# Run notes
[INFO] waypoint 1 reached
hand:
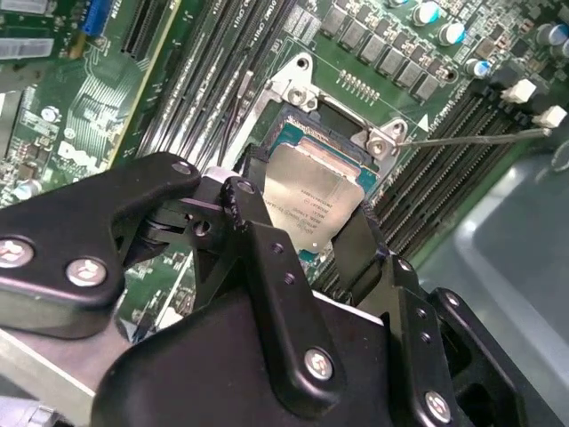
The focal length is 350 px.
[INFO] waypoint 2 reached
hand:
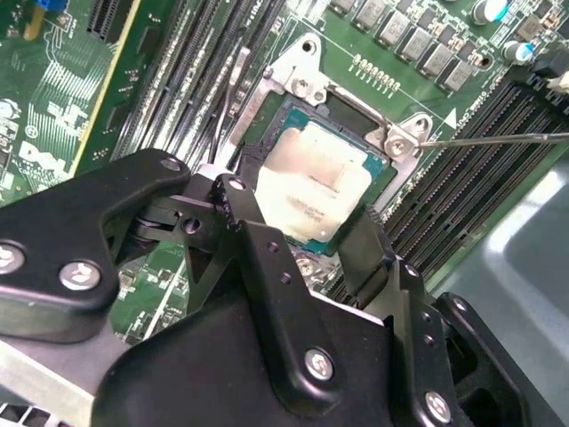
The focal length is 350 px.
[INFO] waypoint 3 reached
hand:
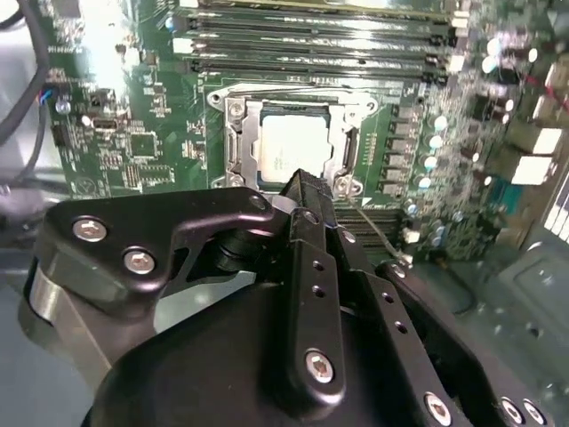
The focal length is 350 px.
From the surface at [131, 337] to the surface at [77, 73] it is nineteen centimetres.
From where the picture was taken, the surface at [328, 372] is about six centimetres away.
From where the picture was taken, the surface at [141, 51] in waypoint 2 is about twelve centimetres away.
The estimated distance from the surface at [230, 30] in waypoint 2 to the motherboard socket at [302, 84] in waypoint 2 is three centimetres.
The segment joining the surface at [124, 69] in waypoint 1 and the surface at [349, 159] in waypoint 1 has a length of eleven centimetres.
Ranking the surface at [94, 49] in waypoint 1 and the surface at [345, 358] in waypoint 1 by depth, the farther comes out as the surface at [94, 49] in waypoint 1.
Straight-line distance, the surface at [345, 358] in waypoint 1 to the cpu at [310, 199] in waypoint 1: eight centimetres.
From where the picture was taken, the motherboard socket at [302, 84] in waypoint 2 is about fourteen centimetres away.
